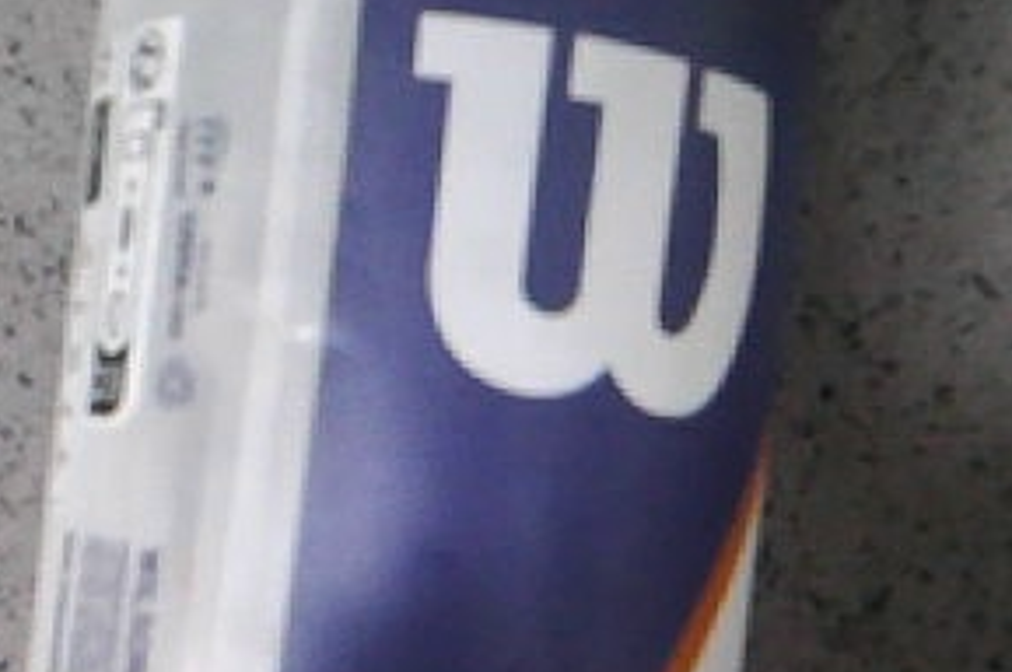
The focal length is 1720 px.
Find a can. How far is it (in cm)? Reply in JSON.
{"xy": [432, 271], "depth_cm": 14.7}
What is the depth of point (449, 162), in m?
0.147
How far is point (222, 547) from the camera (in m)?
0.151
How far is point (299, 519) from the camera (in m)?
0.149
